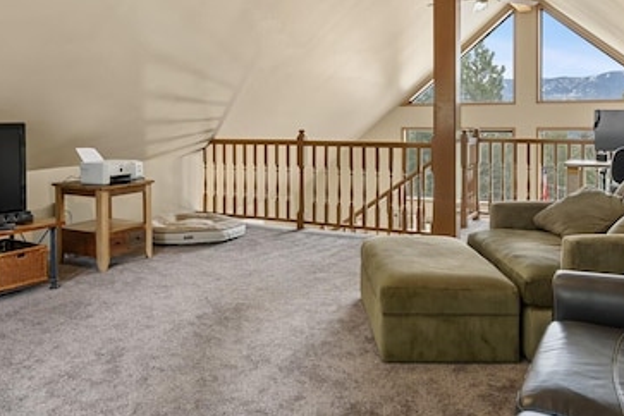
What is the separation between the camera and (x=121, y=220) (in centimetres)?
530

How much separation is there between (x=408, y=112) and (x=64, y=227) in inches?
238

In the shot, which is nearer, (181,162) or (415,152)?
(181,162)

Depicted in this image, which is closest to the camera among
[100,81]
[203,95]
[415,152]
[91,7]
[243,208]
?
[91,7]

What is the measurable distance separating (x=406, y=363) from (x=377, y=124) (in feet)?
24.2

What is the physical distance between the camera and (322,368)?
279cm

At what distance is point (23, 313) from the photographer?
3.57 metres

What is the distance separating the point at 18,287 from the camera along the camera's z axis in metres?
3.91

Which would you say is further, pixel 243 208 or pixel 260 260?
pixel 243 208

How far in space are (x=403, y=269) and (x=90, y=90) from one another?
288 centimetres

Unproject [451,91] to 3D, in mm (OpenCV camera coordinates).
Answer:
(1013, -850, 4690)

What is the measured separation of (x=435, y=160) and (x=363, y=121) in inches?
189

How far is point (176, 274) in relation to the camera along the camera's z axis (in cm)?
455

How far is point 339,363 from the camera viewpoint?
9.35ft

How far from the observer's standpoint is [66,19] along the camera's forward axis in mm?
3799

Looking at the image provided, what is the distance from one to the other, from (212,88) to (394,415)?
411 cm

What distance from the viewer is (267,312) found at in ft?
11.9

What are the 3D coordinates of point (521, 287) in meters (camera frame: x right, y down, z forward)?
(0.93, 0.35, 2.90)

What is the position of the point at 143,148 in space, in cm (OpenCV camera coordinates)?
(-160, -57, 602)

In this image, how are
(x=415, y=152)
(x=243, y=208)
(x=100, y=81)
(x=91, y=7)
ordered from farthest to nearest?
(x=415, y=152) → (x=243, y=208) → (x=100, y=81) → (x=91, y=7)

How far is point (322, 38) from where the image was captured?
21.1ft

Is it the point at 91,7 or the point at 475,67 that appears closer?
the point at 91,7

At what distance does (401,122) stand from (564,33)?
2542mm
